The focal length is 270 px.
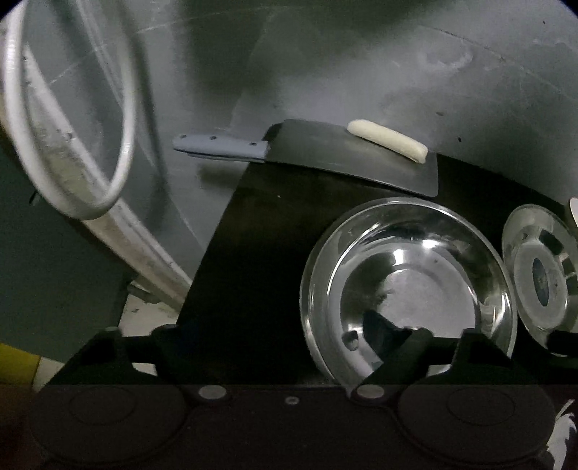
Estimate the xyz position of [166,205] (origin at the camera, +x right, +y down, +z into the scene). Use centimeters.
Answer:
(-25.1, -7.9, 47.9)

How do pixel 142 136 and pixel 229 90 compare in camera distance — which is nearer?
pixel 229 90

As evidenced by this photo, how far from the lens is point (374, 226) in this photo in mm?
200

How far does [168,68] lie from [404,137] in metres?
0.292

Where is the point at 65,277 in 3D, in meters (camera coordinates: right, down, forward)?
(-0.701, 0.095, 0.595)

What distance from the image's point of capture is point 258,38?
0.217m

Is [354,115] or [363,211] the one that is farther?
[354,115]

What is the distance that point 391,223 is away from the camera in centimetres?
20.3

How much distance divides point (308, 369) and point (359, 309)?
52 mm

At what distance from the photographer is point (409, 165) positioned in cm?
25.7

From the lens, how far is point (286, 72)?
247 millimetres

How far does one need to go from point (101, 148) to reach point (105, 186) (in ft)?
0.217

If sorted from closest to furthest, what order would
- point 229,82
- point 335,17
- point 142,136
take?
point 335,17 < point 229,82 < point 142,136

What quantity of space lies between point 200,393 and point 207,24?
31.7 cm

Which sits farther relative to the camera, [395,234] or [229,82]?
[229,82]

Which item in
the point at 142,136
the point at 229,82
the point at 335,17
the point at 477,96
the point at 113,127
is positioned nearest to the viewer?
the point at 335,17

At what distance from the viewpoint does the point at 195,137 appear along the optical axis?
0.262m

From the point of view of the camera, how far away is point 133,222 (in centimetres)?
42.3

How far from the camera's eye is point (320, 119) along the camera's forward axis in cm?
28.8

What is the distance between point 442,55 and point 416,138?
0.110 meters

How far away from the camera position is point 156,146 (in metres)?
0.365

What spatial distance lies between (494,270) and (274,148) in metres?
0.236

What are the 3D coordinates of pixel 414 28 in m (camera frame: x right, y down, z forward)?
(0.111, -0.204, 0.174)
